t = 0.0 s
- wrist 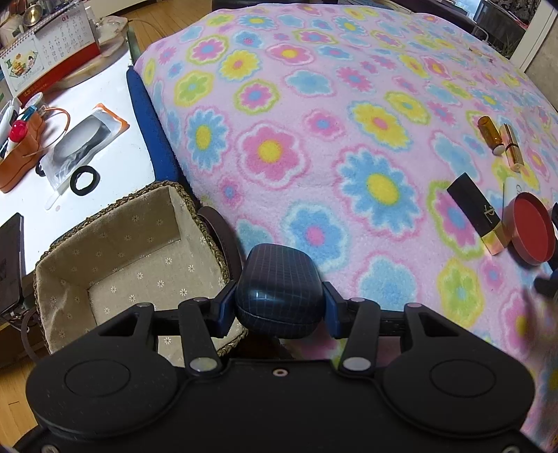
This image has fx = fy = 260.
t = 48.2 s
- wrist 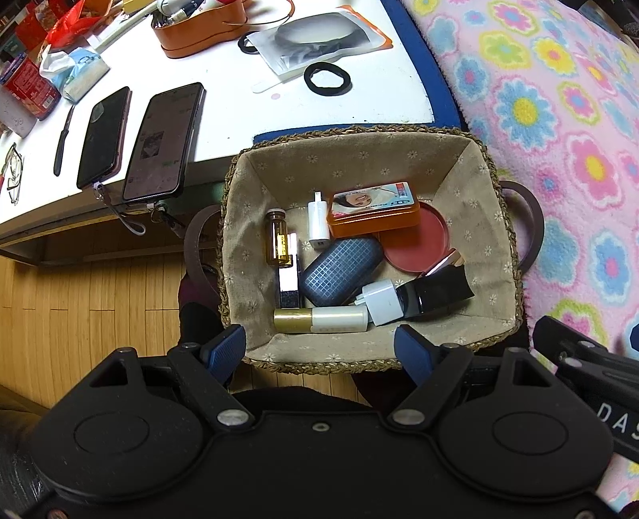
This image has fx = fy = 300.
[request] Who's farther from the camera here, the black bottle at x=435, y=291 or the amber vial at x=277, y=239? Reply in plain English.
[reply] Of the black bottle at x=435, y=291 and the amber vial at x=277, y=239, the more remote from the camera is the amber vial.
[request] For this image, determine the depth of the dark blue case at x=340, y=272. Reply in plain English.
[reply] The dark blue case at x=340, y=272 lies at roughly 27.2 cm from the camera.
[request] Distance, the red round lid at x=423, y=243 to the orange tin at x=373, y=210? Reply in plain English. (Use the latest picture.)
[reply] The estimated distance from the orange tin at x=373, y=210 to the red round lid at x=423, y=243 is 7.4 cm.
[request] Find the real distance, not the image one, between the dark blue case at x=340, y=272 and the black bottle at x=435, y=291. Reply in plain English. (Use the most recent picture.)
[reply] The direct distance between the dark blue case at x=340, y=272 and the black bottle at x=435, y=291 works out to 8.8 cm.
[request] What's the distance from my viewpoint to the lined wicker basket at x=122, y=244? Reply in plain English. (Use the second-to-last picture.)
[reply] The camera's distance to the lined wicker basket at x=122, y=244 comes out to 27.9 cm.
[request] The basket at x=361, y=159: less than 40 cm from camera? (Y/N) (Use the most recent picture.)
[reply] Y
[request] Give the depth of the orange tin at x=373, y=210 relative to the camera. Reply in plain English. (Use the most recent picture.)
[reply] Seen from the camera, the orange tin at x=373, y=210 lies at a depth of 26.0 cm.
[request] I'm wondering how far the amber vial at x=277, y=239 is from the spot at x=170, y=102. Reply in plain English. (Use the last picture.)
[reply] The Euclidean distance from the spot at x=170, y=102 to the amber vial at x=277, y=239 measures 22.3 cm.
